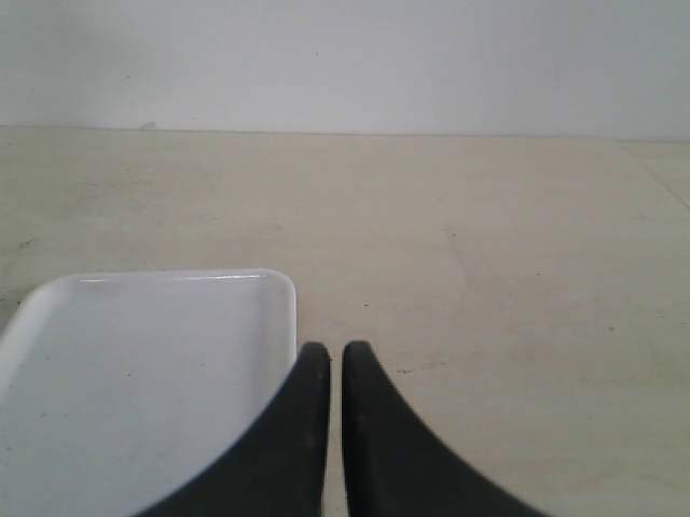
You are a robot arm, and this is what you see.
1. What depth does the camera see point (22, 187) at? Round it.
21 inches
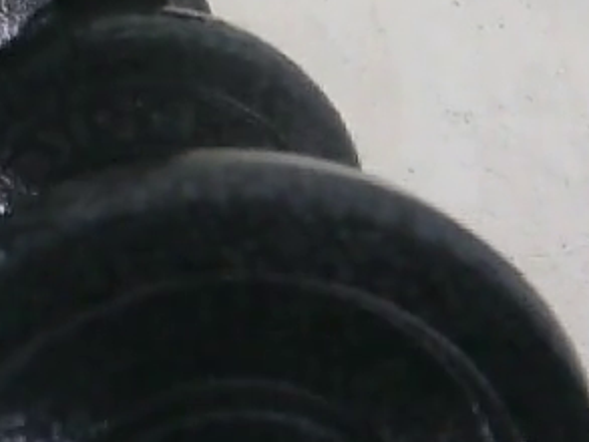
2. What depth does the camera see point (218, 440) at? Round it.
3 inches
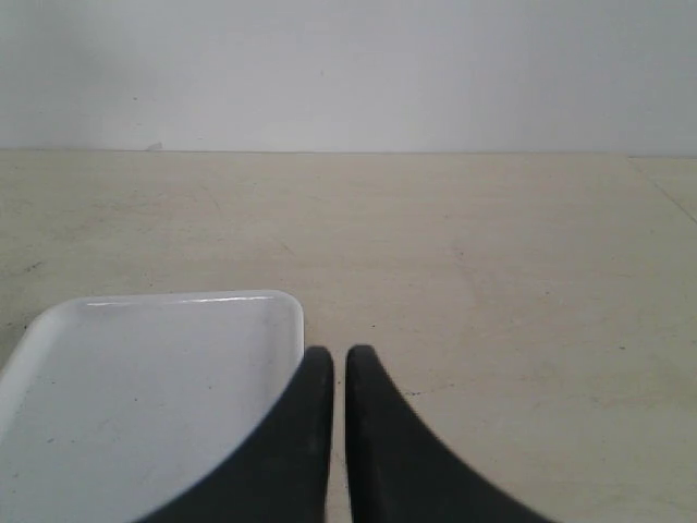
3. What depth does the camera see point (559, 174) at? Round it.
25 inches
